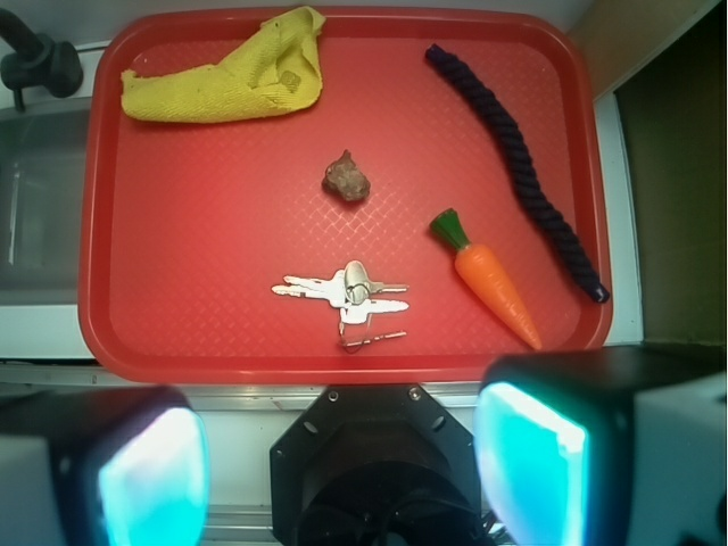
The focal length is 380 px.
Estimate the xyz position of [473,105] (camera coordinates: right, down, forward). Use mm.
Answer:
(102, -138, 292)

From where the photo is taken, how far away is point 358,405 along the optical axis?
25.4 centimetres

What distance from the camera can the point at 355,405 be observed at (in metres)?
0.254

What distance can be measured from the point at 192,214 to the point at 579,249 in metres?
0.294

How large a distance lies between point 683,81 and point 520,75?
0.118 meters

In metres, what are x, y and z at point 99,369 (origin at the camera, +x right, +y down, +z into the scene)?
(-0.186, 0.069, 0.274)

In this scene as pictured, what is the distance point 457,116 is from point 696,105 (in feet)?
0.541

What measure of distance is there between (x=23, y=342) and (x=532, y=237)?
0.407 m

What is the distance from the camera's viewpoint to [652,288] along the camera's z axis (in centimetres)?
28.2

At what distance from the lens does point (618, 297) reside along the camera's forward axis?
29.0cm

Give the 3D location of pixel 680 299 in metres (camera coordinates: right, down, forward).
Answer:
(0.247, 0.016, 0.256)

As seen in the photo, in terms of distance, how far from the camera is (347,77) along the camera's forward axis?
0.966 feet

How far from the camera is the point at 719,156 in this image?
212 millimetres

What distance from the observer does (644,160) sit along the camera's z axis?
282mm

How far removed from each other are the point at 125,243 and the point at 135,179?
51mm

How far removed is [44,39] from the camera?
25.9 centimetres

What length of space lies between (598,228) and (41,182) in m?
0.439

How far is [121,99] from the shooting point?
28.7 centimetres
